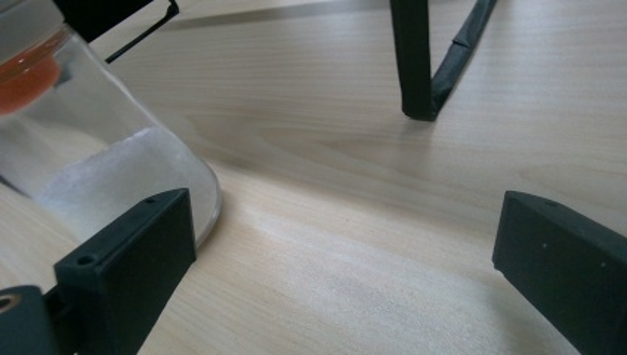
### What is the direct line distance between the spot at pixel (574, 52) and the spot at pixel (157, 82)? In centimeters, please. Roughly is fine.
Looks like 34 centimeters.

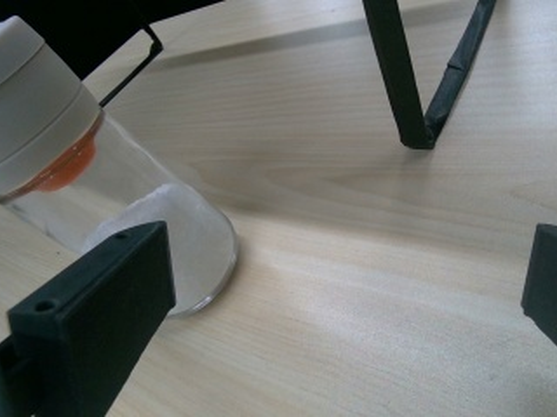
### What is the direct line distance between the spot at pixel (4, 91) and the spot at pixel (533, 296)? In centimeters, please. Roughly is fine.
Looks like 16 centimeters.

